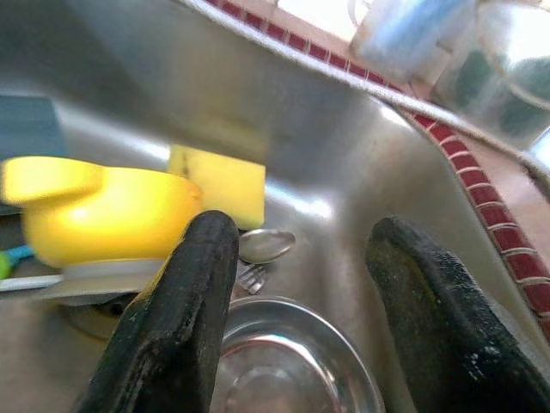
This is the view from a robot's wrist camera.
- Find the difference in distance from the camera, the point at 353,153 versus the point at 271,35.
- 1.9 inches.
- Work out which of the spoon @ 265,244 and the point at 52,355 is closer to the camera.
- The point at 52,355.
- I need to know if the point at 455,73 is closer than 20 inches to the camera.
- Yes.
- What's the range from the camera to the point at 438,338?
- 2.6 inches.
- Does the point at 455,353 appear closer to the camera than the point at 384,201 in this picture?
- Yes.
- Compute the norm of the vector from the point at 455,73 to the spoon @ 265,244.
- 8.4 inches.
